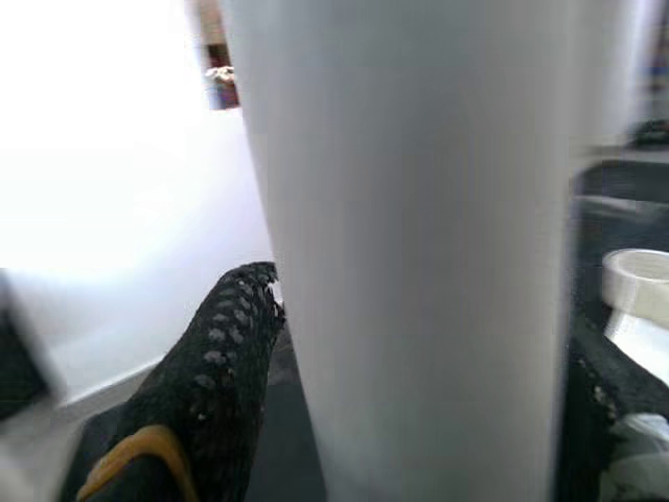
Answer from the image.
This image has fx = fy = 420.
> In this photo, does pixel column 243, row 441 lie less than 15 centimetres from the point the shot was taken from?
yes
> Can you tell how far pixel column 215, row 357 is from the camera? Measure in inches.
2.5 inches
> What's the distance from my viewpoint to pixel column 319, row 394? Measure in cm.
6.2 centimetres
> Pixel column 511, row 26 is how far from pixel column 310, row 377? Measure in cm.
5.1 centimetres
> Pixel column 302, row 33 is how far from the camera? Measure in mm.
44 millimetres
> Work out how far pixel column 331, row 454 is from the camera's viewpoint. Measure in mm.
65 millimetres
